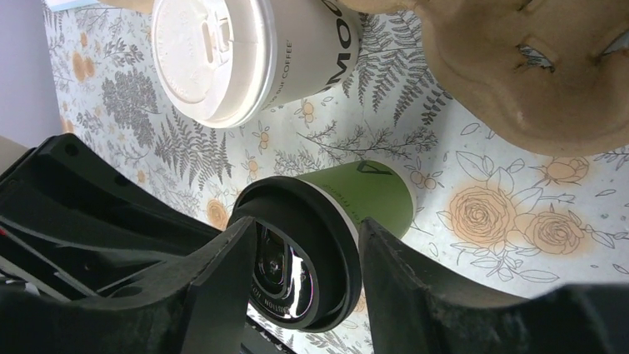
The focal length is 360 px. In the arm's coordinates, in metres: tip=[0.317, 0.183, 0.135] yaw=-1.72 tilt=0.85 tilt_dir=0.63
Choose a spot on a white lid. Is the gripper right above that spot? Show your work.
White lid: at (210, 37)
Where the gripper would land: (429, 155)
Error right in the picture ≈ -0.075 m
Error up in the picture ≈ 0.075 m
Picture right, in the arm's axes = (cos(yaw), sin(yaw)) = (cos(-1.72), sin(-1.72)) = (-0.149, -0.989)
Picture up, in the arm's axes = (-sin(yaw), cos(yaw)) = (0.989, -0.149)
Move = error right × picture right + error up × picture up = -0.075 × (-0.149, -0.989) + 0.075 × (0.989, -0.149) = (0.085, 0.063) m
Goal = tip + move = (0.317, 0.183) + (0.085, 0.063) = (0.402, 0.246) m
Length of the move = √(0.085² + 0.063²) = 0.106 m
Lined up (within 0.02 m)? 0.106 ≥ 0.02, so no
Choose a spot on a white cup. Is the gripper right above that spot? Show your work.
White cup: at (257, 42)
Where the gripper would land: (429, 155)
Error right in the picture ≈ -0.045 m
Error up in the picture ≈ 0.072 m
Picture right, in the arm's axes = (cos(yaw), sin(yaw)) = (cos(-1.72), sin(-1.72)) = (-0.149, -0.989)
Picture up, in the arm's axes = (-sin(yaw), cos(yaw)) = (0.989, -0.149)
Move = error right × picture right + error up × picture up = -0.045 × (-0.149, -0.989) + 0.072 × (0.989, -0.149) = (0.078, 0.034) m
Goal = tip + move = (0.317, 0.183) + (0.078, 0.034) = (0.395, 0.217) m
Length of the move = √(0.078² + 0.034²) = 0.085 m
Lined up (within 0.02 m)? 0.085 ≥ 0.02, so no
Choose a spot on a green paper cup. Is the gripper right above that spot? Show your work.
Green paper cup: at (308, 208)
Where the gripper would land: (429, 155)
Error right in the picture ≈ -0.017 m
Error up in the picture ≈ -0.007 m
Picture right, in the arm's axes = (cos(yaw), sin(yaw)) = (cos(-1.72), sin(-1.72)) = (-0.149, -0.989)
Picture up, in the arm's axes = (-sin(yaw), cos(yaw)) = (0.989, -0.149)
Move = error right × picture right + error up × picture up = -0.017 × (-0.149, -0.989) + (-0.007) × (0.989, -0.149) = (-0.004, 0.018) m
Goal = tip + move = (0.317, 0.183) + (-0.004, 0.018) = (0.313, 0.201) m
Length of the move = √((-0.004)² + 0.018²) = 0.018 m
Lined up (within 0.02 m)? 0.018 < 0.02, so yes
